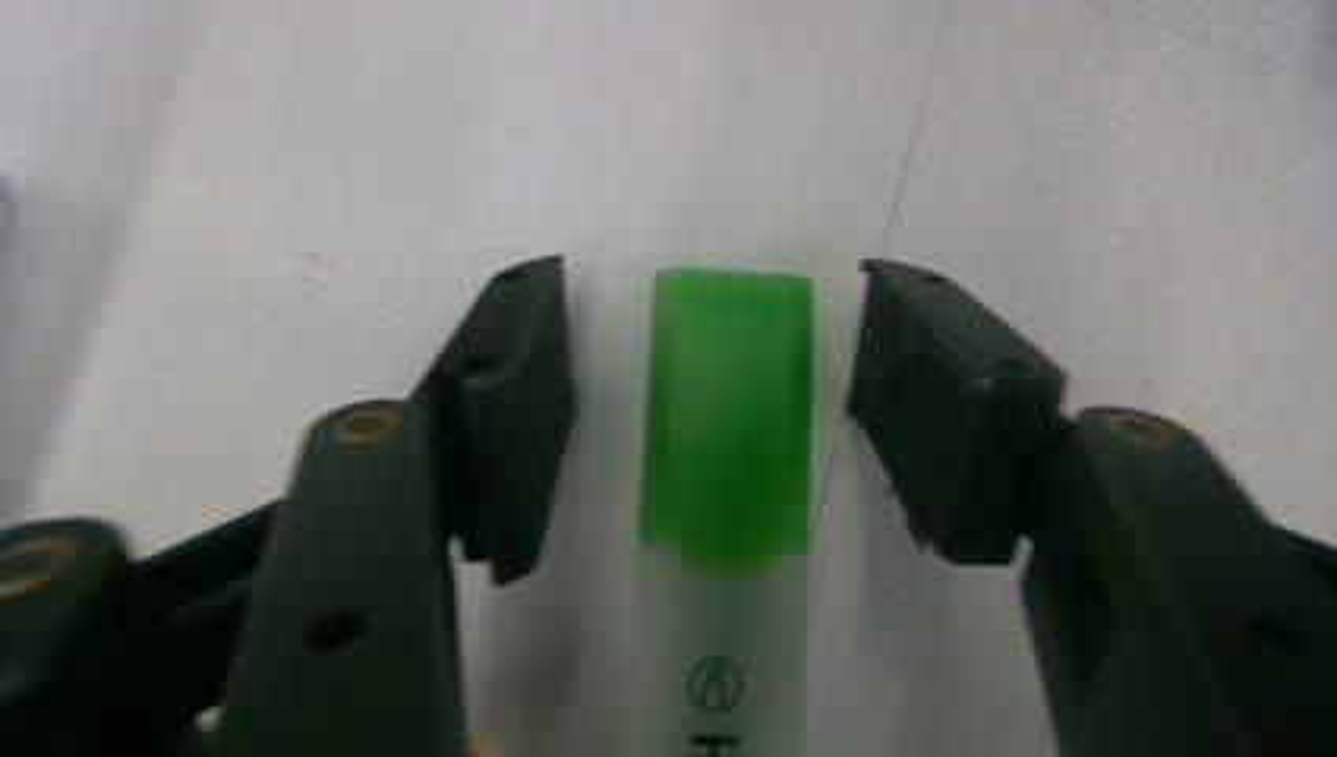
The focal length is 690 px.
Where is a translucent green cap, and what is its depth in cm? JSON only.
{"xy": [729, 342], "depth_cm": 9.1}
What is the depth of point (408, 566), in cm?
5.6
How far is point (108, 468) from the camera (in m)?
0.102
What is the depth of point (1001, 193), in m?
0.111
